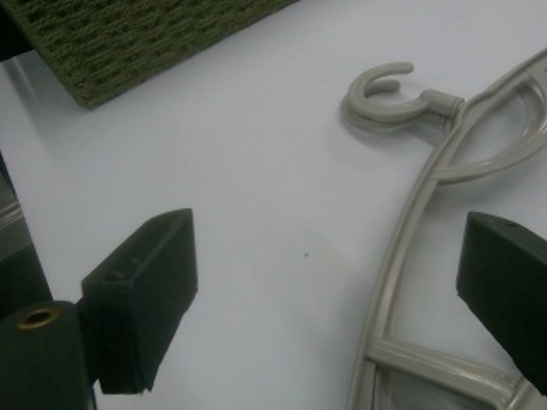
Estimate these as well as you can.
(1) how far between the surface at column 529, row 52 and the surface at column 494, row 181
Solution: Approximately 14.9 cm
(2) The surface at column 91, row 243 is how far from the surface at column 450, row 74?
Solution: Approximately 29.3 cm
(3) Determine whether the surface at column 450, row 74 is positioned at a distance of less than 10 cm from the camera. Yes or no?
Solution: No
(4) How far away does the surface at column 16, row 340 sit from the point where this was shot?
Solution: Approximately 5.9 cm
(5) Roughly how far is the surface at column 523, row 359 from the surface at column 469, row 127 in the actual scene?
Solution: Approximately 18.6 cm
(6) Where along the depth axis is the surface at column 91, row 243, counting from the camera?
Solution: Approximately 25.1 cm
